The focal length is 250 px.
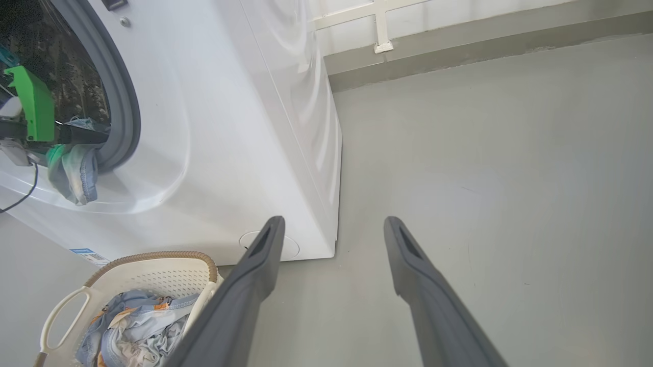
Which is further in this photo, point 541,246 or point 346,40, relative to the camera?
point 346,40

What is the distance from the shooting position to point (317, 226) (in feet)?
1.25

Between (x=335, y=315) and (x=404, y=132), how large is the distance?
1.564 feet

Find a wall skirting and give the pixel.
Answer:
(459,35)

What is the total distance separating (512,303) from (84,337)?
2.171 feet

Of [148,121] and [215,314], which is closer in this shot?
[215,314]

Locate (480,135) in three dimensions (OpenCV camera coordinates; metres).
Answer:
(0.363, -0.109, 0.581)

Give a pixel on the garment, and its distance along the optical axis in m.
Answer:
[77,174], 0.317 m

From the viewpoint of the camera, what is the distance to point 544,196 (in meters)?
0.43

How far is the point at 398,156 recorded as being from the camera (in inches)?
23.99

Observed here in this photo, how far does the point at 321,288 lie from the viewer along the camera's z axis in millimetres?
434

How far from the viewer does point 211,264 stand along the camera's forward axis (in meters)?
0.37

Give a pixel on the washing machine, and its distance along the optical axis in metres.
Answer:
(229, 127), 0.260 metres

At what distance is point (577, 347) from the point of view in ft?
0.93

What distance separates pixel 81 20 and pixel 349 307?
46.9 centimetres

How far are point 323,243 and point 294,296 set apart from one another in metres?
0.11

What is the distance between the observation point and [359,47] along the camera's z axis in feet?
3.20

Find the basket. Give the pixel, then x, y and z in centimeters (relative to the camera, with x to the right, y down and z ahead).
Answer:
(152, 274), at (-31.7, 17.0, 45.3)

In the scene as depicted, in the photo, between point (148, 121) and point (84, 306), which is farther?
point (84, 306)

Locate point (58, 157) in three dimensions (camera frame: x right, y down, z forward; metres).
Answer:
(-0.371, -0.035, 0.331)

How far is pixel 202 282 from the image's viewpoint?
45.9cm
